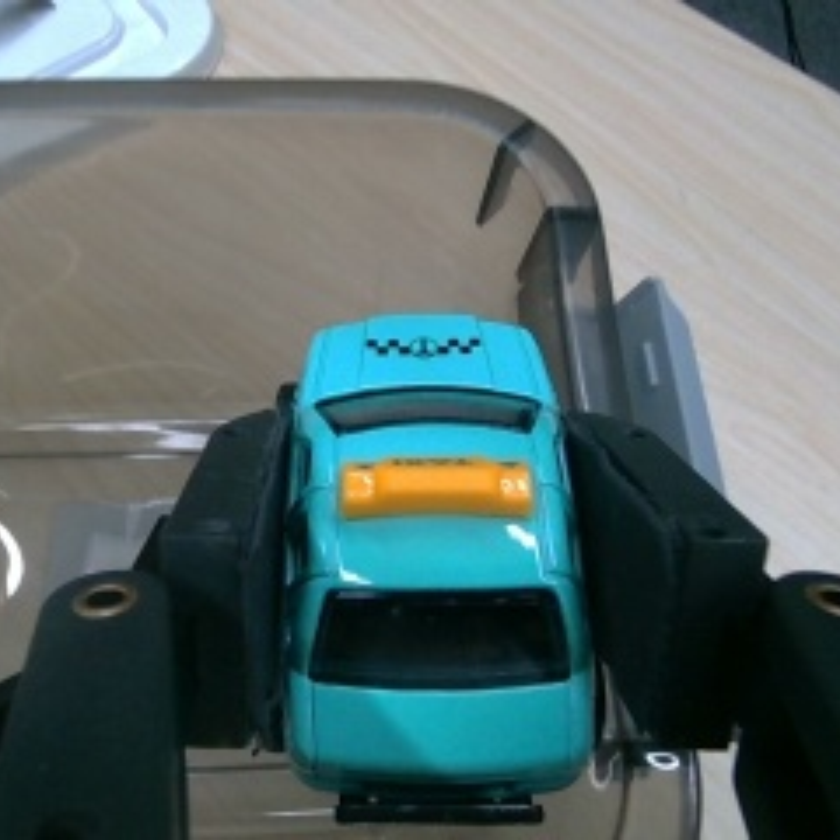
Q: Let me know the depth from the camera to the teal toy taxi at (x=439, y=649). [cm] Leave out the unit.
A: 7.9
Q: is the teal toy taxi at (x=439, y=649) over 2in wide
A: no
